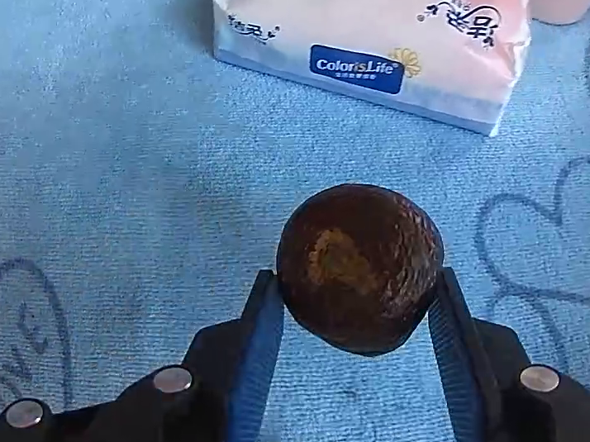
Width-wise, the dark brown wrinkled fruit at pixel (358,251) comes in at 3.6 centimetres.
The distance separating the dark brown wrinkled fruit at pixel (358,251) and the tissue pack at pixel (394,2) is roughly 11.2 centimetres.
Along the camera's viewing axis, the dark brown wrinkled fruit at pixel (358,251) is 10.5 centimetres out.
